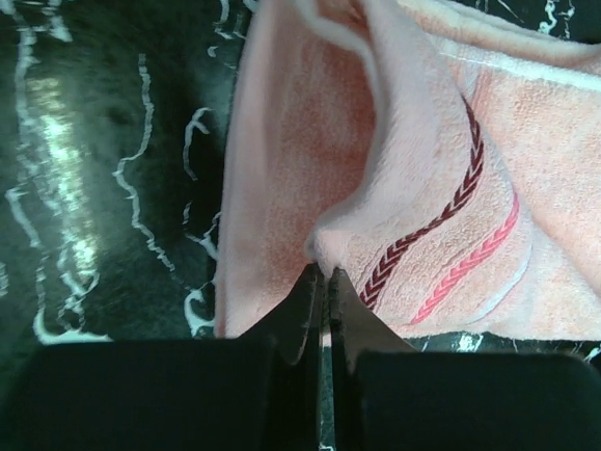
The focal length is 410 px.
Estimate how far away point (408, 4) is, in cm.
14.9
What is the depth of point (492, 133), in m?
0.174
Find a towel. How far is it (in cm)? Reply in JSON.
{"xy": [453, 155], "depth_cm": 14.8}
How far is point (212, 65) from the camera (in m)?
0.142
